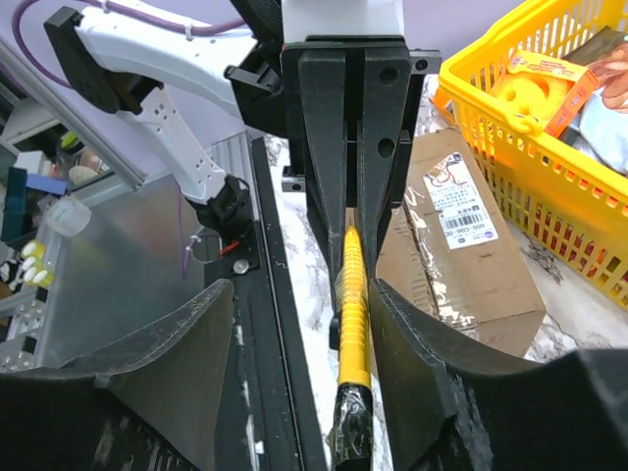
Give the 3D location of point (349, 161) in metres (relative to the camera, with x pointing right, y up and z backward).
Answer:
(0.017, 0.039, -0.200)

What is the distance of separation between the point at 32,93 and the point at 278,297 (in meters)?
0.608

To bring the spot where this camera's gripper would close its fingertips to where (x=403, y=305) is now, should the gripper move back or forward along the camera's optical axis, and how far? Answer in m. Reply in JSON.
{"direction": "back", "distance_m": 0.036}

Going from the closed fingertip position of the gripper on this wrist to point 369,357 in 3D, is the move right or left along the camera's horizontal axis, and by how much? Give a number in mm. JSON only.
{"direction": "right", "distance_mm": 22}

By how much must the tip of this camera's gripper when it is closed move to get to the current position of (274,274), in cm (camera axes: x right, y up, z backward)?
(-6.9, -4.6, -53.8)

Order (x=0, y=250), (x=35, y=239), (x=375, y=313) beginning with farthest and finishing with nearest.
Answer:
1. (x=0, y=250)
2. (x=35, y=239)
3. (x=375, y=313)

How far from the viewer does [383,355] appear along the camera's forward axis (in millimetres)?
120

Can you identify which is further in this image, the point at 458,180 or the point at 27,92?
the point at 27,92

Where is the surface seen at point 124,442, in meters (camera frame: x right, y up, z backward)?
(-0.033, -0.035, -0.065)

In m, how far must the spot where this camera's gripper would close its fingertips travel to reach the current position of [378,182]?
0.072

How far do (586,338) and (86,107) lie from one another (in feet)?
3.160

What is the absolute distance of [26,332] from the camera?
794 millimetres

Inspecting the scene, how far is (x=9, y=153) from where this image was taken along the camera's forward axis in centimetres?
221.0

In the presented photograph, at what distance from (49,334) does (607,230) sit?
37.40 inches

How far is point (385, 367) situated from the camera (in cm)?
11.6

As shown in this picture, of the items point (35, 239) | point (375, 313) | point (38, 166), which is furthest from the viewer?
point (38, 166)

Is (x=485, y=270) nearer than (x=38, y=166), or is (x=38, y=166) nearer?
(x=485, y=270)

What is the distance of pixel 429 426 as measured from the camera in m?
0.071

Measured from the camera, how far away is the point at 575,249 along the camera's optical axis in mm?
484

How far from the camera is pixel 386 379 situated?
0.117 m

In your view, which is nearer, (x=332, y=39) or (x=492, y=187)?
(x=332, y=39)

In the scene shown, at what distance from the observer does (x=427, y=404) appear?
7.3 centimetres

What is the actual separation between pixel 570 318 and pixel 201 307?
0.544 meters

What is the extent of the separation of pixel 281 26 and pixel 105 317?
703 mm

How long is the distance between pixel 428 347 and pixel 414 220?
363 millimetres

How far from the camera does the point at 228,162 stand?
0.889 m

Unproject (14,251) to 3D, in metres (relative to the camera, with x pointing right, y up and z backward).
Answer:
(-1.445, -0.068, -1.819)
